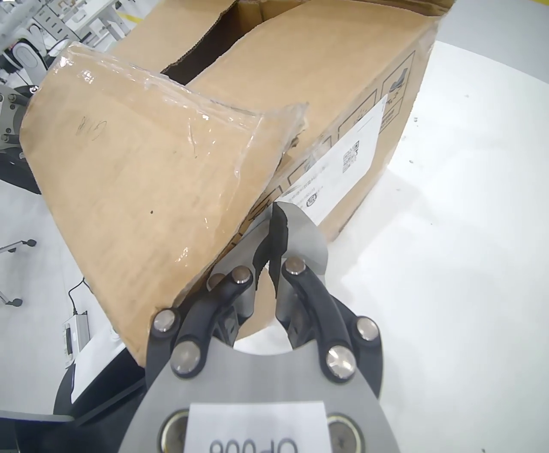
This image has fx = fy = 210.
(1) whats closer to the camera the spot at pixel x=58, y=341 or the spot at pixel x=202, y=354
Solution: Closer: the spot at pixel x=202, y=354
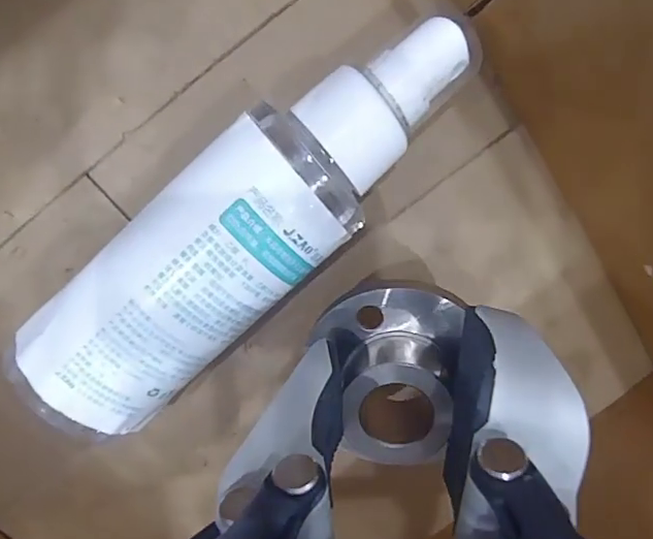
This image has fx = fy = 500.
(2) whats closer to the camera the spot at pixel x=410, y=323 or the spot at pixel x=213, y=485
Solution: Closer: the spot at pixel x=410, y=323
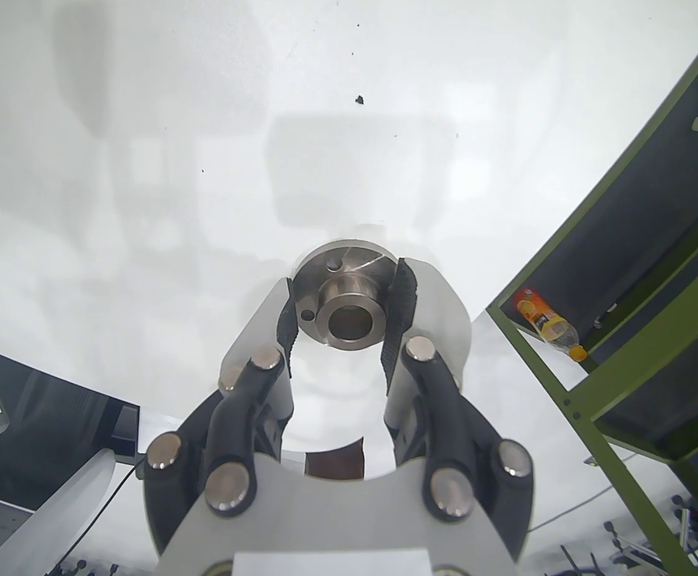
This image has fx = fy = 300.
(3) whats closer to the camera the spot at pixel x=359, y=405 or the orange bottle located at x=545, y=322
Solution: Closer: the spot at pixel x=359, y=405
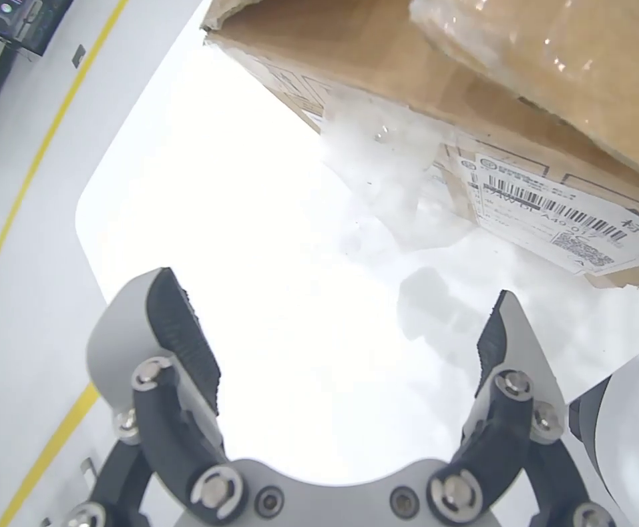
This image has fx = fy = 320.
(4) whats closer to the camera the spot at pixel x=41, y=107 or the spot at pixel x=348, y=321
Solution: Closer: the spot at pixel x=348, y=321
